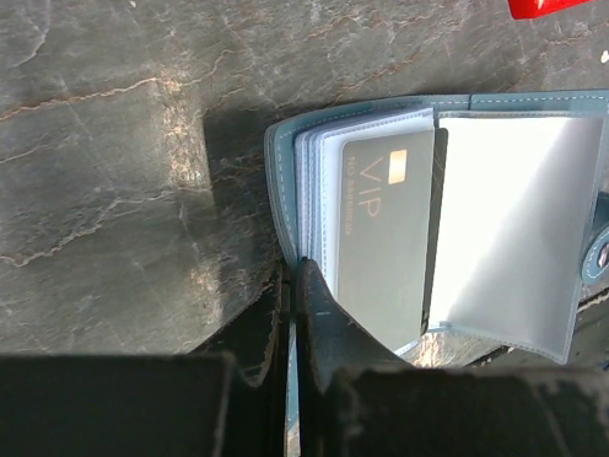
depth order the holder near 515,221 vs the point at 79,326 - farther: the holder near 515,221
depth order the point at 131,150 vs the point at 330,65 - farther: the point at 330,65
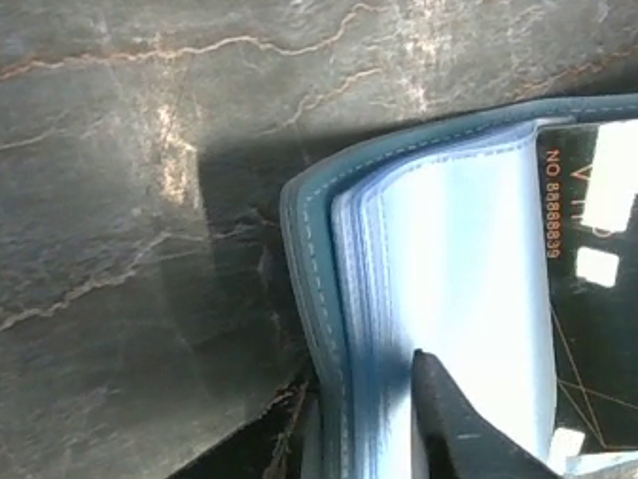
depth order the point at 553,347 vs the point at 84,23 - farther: the point at 553,347
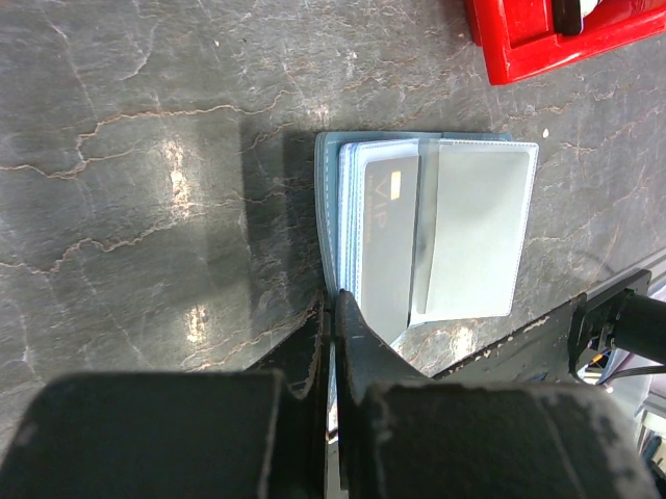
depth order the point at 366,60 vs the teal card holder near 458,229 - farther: the teal card holder near 458,229
